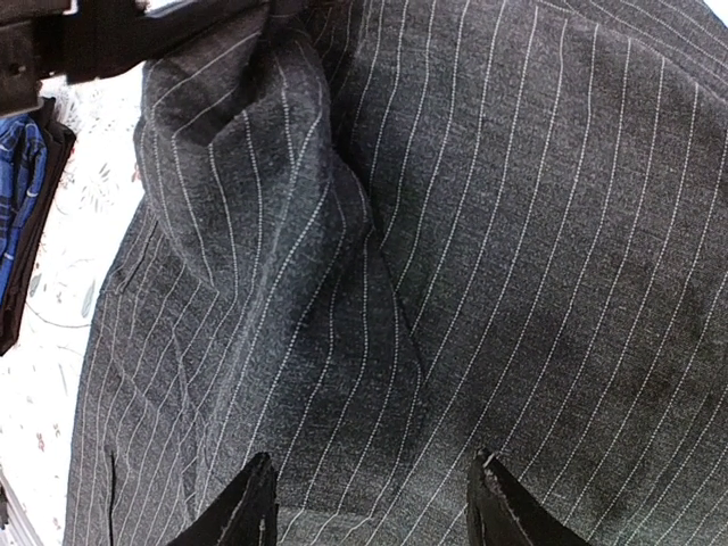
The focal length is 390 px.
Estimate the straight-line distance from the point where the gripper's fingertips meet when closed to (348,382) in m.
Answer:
0.028

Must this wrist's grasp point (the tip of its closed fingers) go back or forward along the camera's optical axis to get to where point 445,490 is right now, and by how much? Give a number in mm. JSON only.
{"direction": "forward", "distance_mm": 25}

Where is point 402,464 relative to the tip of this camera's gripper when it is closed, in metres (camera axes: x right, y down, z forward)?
(0.011, 0.014, 0.028)

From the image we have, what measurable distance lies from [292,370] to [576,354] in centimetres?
8.9

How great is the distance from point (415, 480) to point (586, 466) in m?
0.060

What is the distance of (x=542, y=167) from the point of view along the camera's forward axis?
0.110 m

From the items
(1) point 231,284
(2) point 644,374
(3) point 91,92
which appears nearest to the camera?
(2) point 644,374

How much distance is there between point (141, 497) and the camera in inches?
6.39

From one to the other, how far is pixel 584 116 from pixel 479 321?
0.074m

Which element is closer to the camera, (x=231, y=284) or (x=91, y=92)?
(x=231, y=284)

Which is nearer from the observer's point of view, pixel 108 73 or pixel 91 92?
pixel 108 73

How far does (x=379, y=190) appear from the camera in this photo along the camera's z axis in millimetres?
139

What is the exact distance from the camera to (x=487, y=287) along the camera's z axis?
124 mm

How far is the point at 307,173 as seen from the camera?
0.362ft

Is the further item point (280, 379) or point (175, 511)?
point (175, 511)

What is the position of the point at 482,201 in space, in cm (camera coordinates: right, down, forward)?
(3.9, -2.3, 12.6)

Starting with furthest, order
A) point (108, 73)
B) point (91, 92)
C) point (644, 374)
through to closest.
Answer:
point (91, 92) → point (644, 374) → point (108, 73)

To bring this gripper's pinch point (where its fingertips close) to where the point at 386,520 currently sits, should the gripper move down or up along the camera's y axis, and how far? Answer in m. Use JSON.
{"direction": "down", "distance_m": 0.041}

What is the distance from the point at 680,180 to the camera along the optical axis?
0.087 meters

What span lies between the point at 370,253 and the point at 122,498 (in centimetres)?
20.0

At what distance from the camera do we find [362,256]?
12.7cm

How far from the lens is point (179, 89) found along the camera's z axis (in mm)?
95

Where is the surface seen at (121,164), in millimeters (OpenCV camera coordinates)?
(-163, -71, 216)

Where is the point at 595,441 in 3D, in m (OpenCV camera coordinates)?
(0.076, 0.056, 0.104)

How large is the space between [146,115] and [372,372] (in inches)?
4.17

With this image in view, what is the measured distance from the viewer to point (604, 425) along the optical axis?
10.4cm
